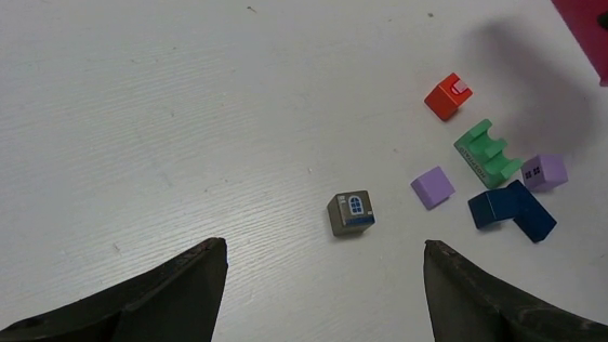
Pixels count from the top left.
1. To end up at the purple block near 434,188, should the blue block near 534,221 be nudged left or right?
Left.
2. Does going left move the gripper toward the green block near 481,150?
No.
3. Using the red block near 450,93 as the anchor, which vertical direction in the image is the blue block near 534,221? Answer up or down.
Down.
